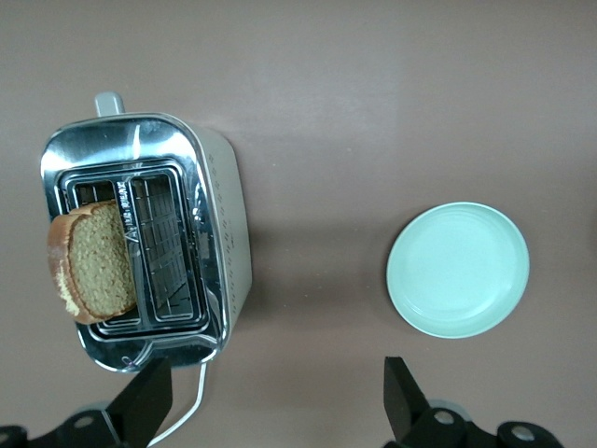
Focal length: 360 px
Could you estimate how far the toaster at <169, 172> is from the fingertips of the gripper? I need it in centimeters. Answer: 22.2
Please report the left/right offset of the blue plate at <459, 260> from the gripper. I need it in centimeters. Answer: 23.7 right
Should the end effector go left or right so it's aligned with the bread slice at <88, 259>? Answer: left
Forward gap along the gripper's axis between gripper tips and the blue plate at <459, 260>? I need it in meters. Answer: 0.355
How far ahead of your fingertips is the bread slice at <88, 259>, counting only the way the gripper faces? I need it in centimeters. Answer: 15.0
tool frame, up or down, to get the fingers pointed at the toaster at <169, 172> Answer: up
